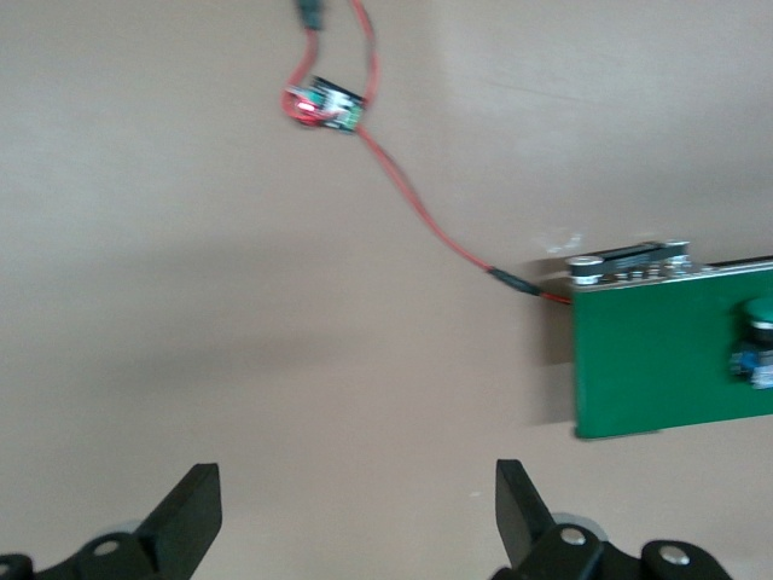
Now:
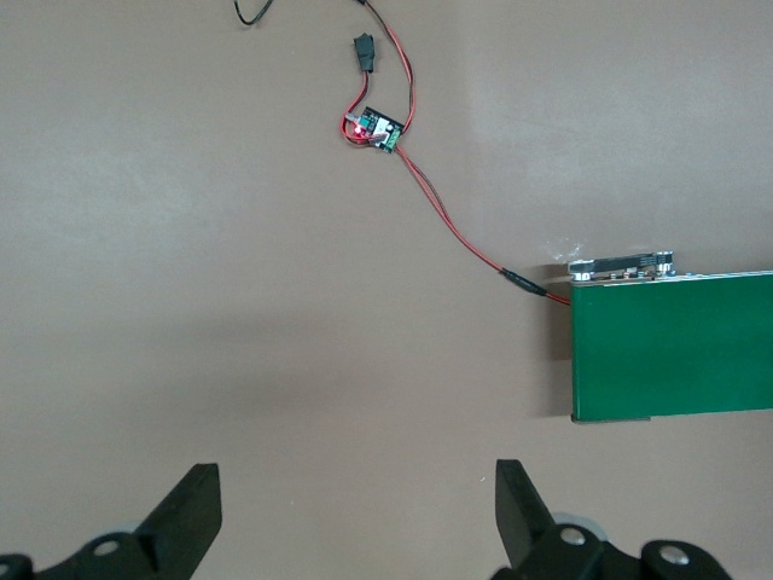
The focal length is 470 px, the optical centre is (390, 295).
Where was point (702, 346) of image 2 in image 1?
[720, 350]
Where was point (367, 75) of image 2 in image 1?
[313, 34]
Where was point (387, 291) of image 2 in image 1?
[356, 301]
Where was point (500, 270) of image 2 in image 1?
[487, 268]
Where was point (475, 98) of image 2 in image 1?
[451, 60]
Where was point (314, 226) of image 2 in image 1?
[263, 229]
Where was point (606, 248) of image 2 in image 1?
[610, 237]
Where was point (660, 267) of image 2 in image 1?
[673, 260]
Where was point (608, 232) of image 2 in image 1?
[611, 218]
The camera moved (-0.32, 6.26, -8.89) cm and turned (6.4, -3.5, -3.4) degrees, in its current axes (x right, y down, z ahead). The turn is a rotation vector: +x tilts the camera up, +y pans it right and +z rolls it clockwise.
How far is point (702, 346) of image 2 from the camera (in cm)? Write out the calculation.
Same point in image 1: (720, 350)
Lens distortion: small
With the camera's turn undone = (720, 350) rotated by (-6.4, 3.5, 3.4) degrees = (767, 430)
Disparity in y = 430 - 346 = 84 px
Pixels from centre = 430 - 295 = 135 px
Depth = (focal length · move down - pixels from centre · move ahead) / disparity = (470 · 6.26 - 135 · (-8.89)) / 84 = (2942.2 - (-1200.15)) / 84 = 4142.35 / 84 = 49.3 cm
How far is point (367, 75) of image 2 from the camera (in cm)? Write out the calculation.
Same point in image 1: (313, 34)
Lens distortion: small
With the camera's turn undone = (313, 34) rotated by (-6.4, 3.5, 3.4) degrees = (359, 97)
Disparity in y = 97 - 75 = 22 px
Pixels from centre = 97 - 295 = -198 px
Depth = (focal length · move down - pixels from centre · move ahead) / disparity = (470 · 6.26 - (-198) · (-8.89)) / 22 = (2942.2 - 1760.22) / 22 = 1181.98 / 22 = 53.7 cm
